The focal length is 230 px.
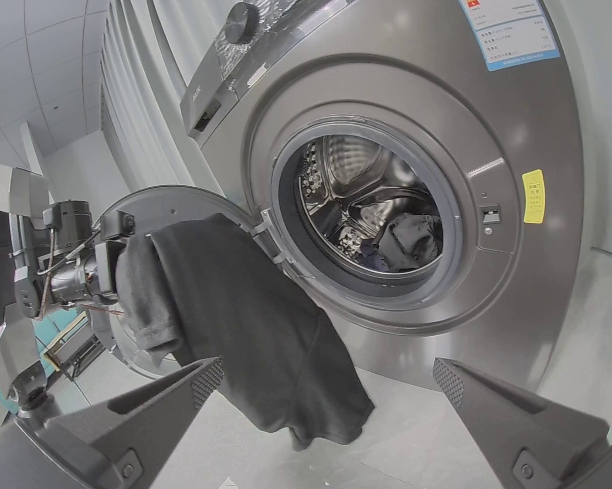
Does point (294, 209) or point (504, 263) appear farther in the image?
point (294, 209)

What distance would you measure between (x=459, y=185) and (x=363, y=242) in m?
0.437

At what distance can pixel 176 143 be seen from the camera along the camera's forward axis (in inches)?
46.18

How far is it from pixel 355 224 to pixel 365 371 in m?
0.443

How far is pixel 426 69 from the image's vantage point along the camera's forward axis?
15.6 cm

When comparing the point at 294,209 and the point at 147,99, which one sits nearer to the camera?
the point at 294,209

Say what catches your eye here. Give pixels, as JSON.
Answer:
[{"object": "garment", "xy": [253, 332]}]

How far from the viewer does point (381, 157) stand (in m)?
0.517

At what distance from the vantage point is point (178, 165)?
127.7 cm

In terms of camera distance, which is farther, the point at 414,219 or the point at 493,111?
the point at 414,219

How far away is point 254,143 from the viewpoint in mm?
364

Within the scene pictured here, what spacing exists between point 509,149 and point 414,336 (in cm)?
33.5

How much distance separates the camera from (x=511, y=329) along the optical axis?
9.09 inches

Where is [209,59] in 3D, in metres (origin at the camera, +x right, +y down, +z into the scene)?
(-0.166, -0.308, 0.299)

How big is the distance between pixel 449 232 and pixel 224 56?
39.9 centimetres

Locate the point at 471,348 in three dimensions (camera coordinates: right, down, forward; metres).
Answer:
(0.270, 0.172, 0.296)

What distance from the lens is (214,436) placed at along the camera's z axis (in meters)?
0.580

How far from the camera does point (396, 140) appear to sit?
0.713 feet
